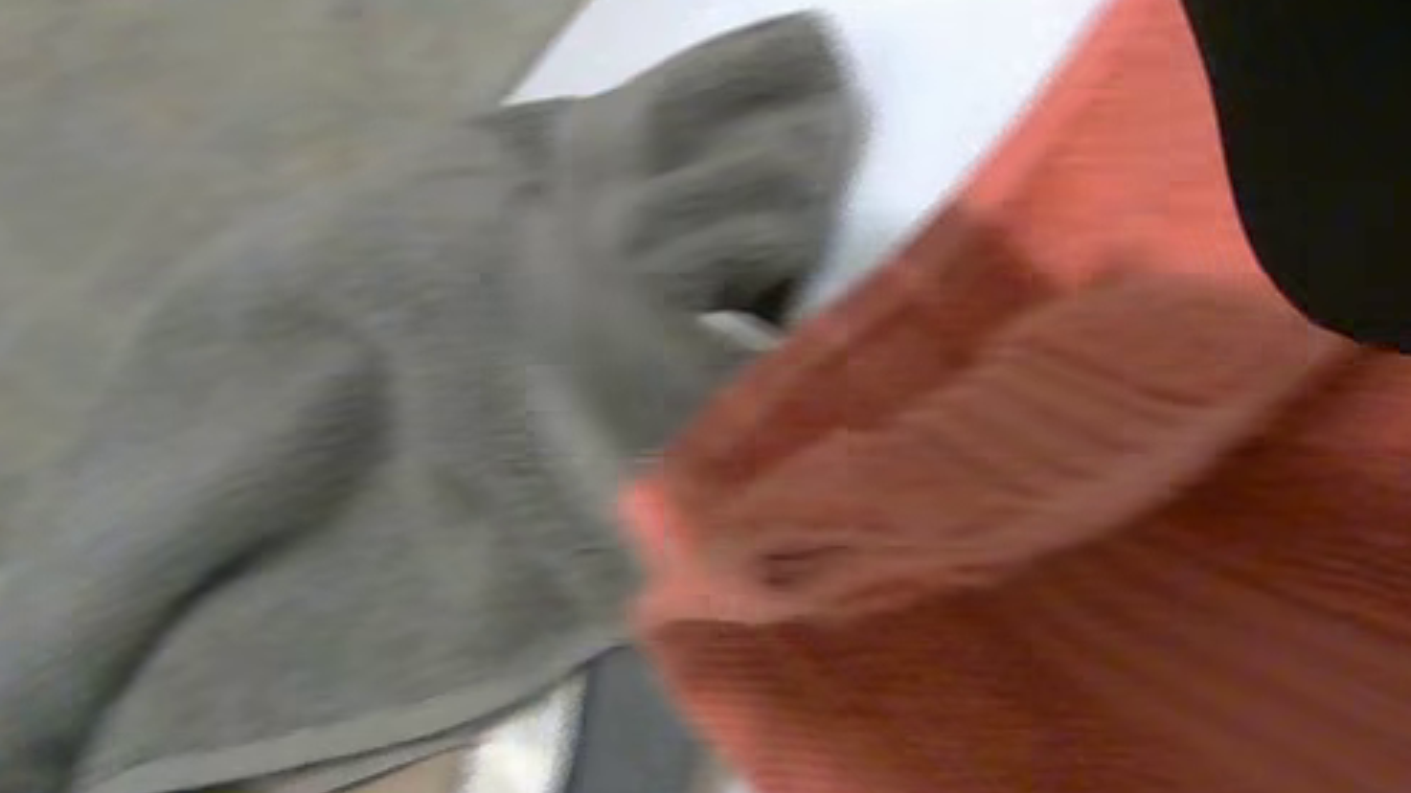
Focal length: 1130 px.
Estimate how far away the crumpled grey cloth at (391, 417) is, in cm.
28.9
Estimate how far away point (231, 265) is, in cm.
31.4
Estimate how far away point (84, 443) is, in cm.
32.3
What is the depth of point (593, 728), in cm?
24.7
